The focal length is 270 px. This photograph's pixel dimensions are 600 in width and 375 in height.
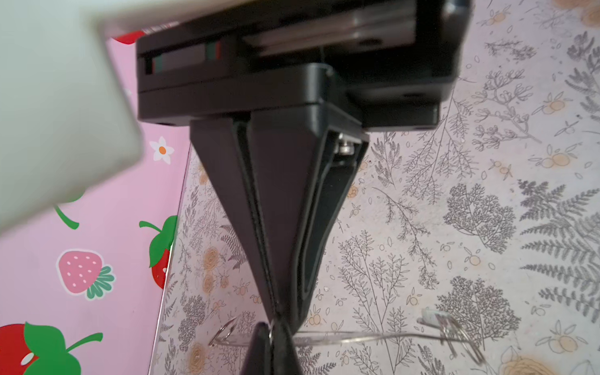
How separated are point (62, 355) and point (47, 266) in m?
0.129

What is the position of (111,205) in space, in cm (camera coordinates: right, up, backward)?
(-36.6, -3.2, -48.7)

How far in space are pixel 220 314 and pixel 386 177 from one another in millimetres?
323

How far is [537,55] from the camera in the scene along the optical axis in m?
0.333

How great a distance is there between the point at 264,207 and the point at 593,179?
0.338m

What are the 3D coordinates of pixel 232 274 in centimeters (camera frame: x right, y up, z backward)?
(-11.6, -13.6, -44.6)

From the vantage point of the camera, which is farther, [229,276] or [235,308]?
[229,276]

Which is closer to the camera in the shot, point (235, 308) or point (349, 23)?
point (349, 23)

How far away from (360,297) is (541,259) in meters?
0.174

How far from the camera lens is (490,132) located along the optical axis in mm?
329

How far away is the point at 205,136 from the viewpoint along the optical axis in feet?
0.268

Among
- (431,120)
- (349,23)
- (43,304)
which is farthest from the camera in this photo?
(43,304)

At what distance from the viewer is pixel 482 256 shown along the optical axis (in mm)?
294

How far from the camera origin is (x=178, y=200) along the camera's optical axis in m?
0.621

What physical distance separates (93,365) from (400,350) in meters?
0.475

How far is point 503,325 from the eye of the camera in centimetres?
27.0

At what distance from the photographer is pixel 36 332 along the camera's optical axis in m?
0.364

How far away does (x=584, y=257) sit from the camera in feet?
0.855

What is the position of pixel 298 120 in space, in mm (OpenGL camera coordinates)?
(-1, 16, -68)

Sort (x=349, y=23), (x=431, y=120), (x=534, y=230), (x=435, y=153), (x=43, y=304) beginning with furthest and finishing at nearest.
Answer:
(x=43, y=304) > (x=435, y=153) > (x=534, y=230) > (x=431, y=120) > (x=349, y=23)

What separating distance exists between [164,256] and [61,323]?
0.198 metres

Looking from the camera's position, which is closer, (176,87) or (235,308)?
(176,87)

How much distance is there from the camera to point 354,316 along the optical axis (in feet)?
1.094
